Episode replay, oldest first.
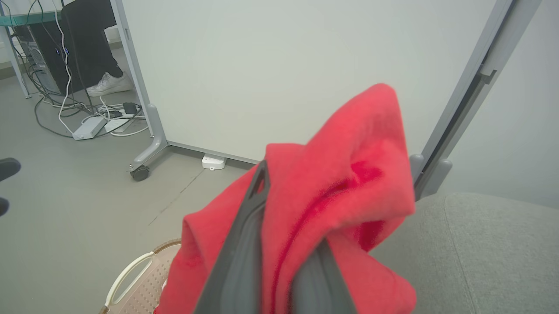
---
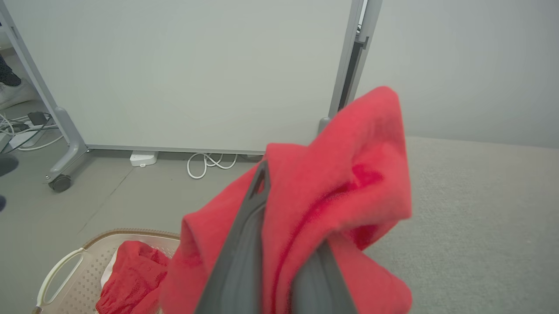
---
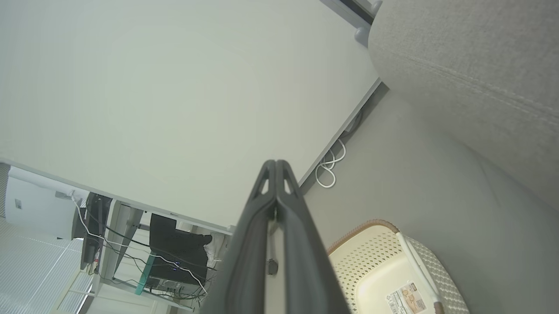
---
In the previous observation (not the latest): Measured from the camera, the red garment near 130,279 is 41.9 centimeters away.
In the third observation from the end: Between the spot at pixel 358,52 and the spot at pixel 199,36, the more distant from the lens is the spot at pixel 199,36.
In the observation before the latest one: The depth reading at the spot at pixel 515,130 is 75.2 centimeters.
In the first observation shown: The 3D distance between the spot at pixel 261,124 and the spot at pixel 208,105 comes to 20.2 centimeters.
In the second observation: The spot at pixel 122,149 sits 84.1 centimeters from the camera.
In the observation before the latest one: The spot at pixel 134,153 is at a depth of 86.8 centimeters.
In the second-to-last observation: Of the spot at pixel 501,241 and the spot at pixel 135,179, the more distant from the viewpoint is the spot at pixel 135,179.
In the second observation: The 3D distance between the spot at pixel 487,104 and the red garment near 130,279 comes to 113.2 centimeters.
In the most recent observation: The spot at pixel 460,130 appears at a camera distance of 25.1 centimeters.
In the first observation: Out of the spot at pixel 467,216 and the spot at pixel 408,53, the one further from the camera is the spot at pixel 408,53.
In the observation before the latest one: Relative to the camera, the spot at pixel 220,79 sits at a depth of 66.9 centimeters.
